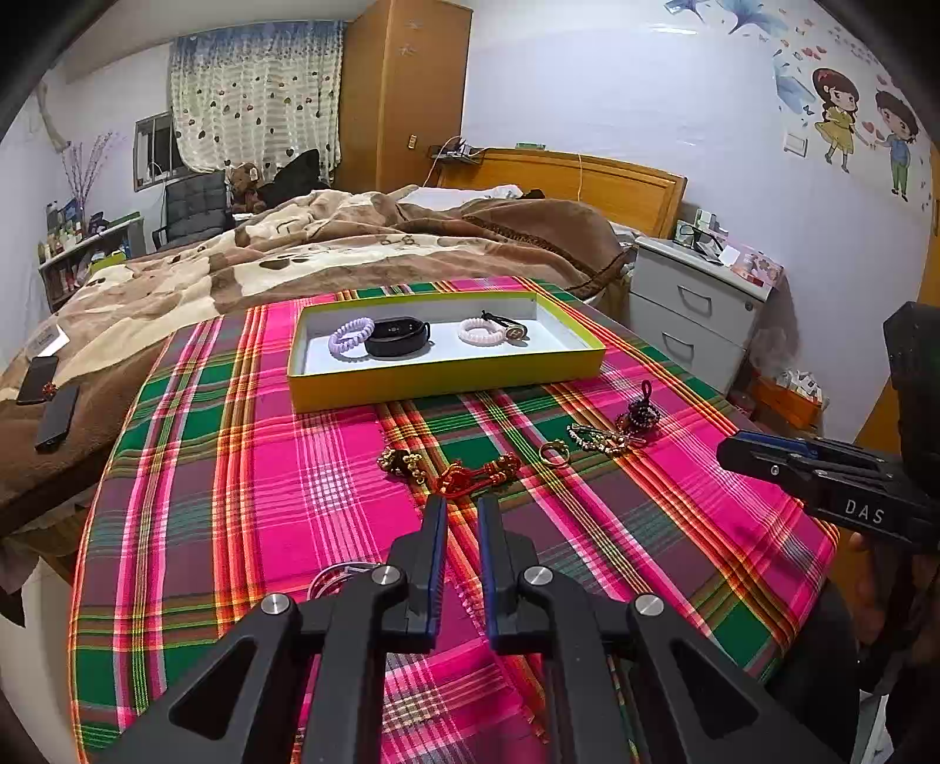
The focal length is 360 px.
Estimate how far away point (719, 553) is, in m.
0.18
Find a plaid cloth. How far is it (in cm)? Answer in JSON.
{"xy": [227, 494], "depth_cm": 19.0}
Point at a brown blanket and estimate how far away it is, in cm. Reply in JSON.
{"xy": [324, 240], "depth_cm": 99.3}
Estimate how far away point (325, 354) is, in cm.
33.4
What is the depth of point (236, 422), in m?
0.24
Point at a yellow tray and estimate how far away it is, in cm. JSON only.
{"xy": [439, 367], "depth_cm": 27.5}
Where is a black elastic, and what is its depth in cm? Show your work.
Location: (406, 327)
Endpoints: (365, 342), (429, 332)
Size in pixels = √((429 − 365)² + (342 − 332)²) = 65 px
True size ≈ 6.3 cm
Depth = focal length × true size / size in pixels = 360 × 6.3 / 65 = 34.9 cm
